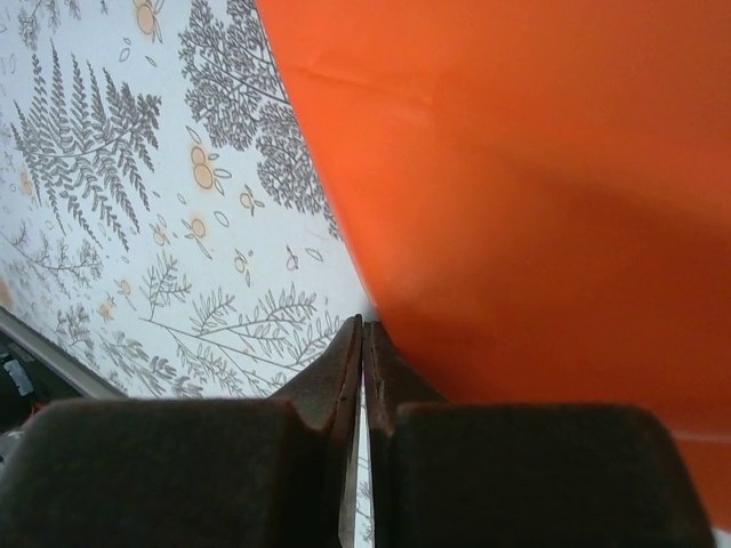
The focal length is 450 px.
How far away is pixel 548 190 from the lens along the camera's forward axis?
10.5 cm

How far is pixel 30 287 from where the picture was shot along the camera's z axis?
0.340 meters

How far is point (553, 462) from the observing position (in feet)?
0.103

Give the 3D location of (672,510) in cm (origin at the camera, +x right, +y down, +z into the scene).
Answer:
(2.0, 1.6, 3.0)

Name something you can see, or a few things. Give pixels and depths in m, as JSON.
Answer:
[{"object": "paper", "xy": [537, 171], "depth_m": 0.105}]

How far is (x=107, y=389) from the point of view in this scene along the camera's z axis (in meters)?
0.318

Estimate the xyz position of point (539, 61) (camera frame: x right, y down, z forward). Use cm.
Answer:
(3.7, -4.6, 9.7)

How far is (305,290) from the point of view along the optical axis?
0.163 meters

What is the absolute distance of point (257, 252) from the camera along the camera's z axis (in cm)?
17.2

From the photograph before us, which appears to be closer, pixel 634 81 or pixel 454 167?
pixel 634 81

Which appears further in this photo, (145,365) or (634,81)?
(145,365)

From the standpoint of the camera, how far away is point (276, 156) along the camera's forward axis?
0.491 feet

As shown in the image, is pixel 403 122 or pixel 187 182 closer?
pixel 403 122

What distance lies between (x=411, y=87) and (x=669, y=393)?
98mm

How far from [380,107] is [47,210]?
253mm

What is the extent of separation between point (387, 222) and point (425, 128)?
1.15 inches

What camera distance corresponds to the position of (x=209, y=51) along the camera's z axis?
0.498 feet
